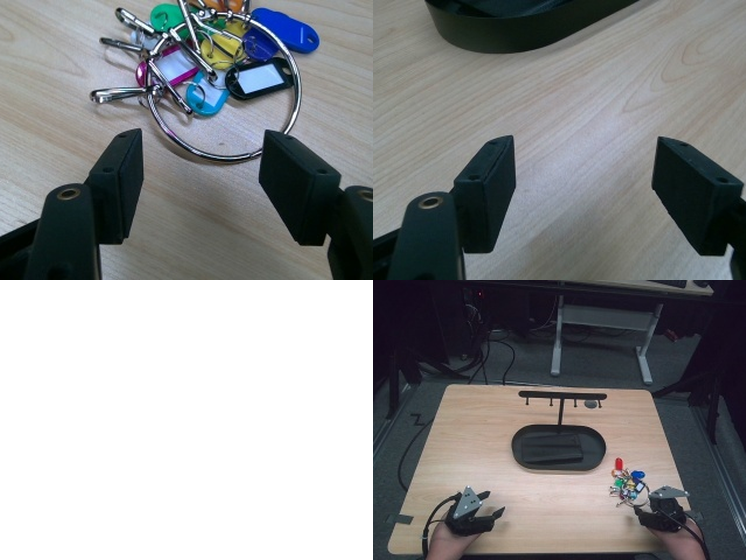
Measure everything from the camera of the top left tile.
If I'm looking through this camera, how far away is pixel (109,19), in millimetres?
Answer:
Maybe 154 millimetres.
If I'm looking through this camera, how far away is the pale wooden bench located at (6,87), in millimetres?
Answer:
Maybe 134 millimetres.
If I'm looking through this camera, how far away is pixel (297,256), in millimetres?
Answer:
Maybe 123 millimetres.
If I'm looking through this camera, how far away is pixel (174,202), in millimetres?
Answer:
Maybe 125 millimetres.
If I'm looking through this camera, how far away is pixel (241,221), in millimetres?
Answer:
Maybe 125 millimetres.
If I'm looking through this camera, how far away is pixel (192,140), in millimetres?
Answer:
Maybe 135 millimetres.
